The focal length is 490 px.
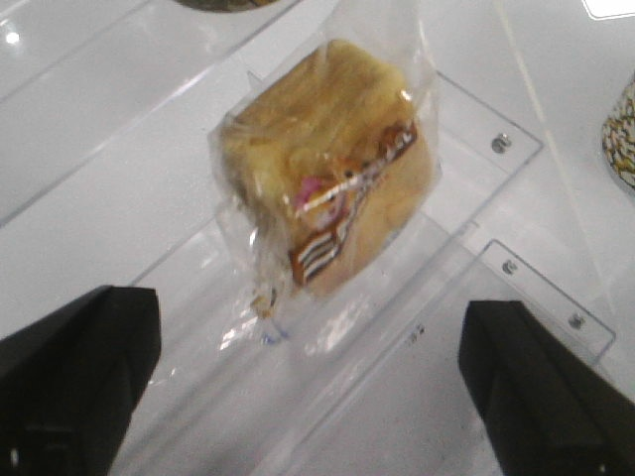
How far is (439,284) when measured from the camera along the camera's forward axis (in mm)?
313

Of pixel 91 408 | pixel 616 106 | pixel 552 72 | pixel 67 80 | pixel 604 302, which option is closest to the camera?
pixel 91 408

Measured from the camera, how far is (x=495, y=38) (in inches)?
15.63

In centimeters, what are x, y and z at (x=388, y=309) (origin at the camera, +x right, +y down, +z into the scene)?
(4.4, 5.9, 30.7)

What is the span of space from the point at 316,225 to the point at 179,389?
0.202 meters

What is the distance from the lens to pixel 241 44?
411 mm

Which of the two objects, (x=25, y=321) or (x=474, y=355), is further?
(x=25, y=321)

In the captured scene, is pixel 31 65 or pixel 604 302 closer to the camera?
pixel 604 302

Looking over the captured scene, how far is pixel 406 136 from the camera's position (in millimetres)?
158

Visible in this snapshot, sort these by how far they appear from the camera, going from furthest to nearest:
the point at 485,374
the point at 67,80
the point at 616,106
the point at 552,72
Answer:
the point at 67,80, the point at 552,72, the point at 616,106, the point at 485,374

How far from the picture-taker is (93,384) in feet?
0.249

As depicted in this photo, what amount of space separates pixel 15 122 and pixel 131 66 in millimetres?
103

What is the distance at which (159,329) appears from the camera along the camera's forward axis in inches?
4.28

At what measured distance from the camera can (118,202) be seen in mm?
356

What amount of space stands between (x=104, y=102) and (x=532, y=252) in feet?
1.129

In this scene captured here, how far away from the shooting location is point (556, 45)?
0.388m

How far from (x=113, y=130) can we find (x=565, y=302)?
0.346 m

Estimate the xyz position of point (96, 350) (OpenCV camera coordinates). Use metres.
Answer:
(-0.038, 0.023, 0.085)

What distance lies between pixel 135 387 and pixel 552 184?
1.038 feet

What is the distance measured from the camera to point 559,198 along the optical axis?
1.087ft

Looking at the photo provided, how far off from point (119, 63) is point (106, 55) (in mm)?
17

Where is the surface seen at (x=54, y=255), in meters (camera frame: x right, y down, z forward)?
(-0.184, 0.027, 0.342)
